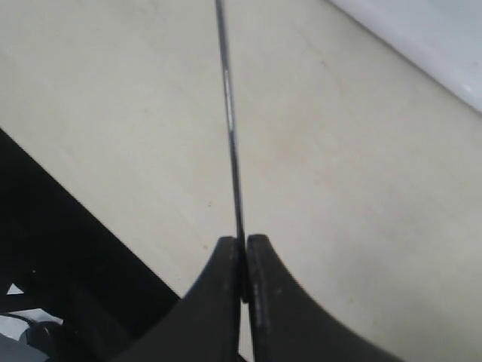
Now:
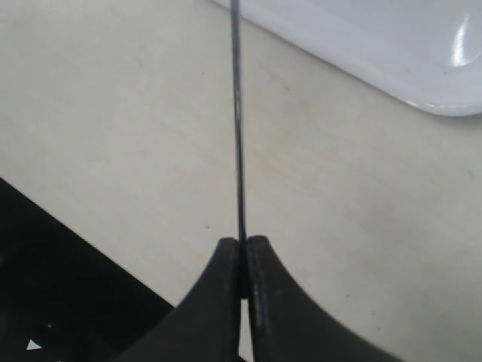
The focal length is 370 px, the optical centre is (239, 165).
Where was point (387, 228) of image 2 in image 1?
[410, 236]
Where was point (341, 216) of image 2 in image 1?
[361, 216]
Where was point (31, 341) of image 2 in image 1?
[13, 285]
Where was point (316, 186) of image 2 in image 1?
[339, 179]
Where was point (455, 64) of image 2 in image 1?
out of view
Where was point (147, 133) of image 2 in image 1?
[155, 91]
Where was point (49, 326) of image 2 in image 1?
[34, 271]
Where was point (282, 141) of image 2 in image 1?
[308, 123]
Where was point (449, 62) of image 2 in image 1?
out of view
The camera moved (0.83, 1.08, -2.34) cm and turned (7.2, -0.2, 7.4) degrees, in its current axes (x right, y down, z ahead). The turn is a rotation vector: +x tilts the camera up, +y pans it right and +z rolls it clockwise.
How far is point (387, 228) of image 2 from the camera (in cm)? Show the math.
Match in image 1: (410, 236)
Lens distortion: small
With the camera's turn undone = (410, 236) rotated by (-7.2, 0.2, -7.4) degrees = (428, 262)
Disparity in x = 428 - 387 = 41 px
Pixels from centre = 428 - 239 = 189 px
Depth = (focal length · move right - pixels from centre · move ahead) / disparity = (370 · 0.83 - 189 · (-2.34)) / 41 = (307.1 - (-442.26)) / 41 = 749.36 / 41 = 18.3 cm
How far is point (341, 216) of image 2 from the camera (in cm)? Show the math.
Match in image 1: (361, 216)
Lens distortion: small
With the camera's turn undone = (361, 216) rotated by (-7.2, 0.2, -7.4) degrees = (374, 248)
Disparity in x = 374 - 341 = 33 px
Pixels from centre = 374 - 239 = 135 px
Depth = (focal length · move right - pixels from centre · move ahead) / disparity = (370 · 0.83 - 135 · (-2.34)) / 33 = (307.1 - (-315.9)) / 33 = 623 / 33 = 18.9 cm
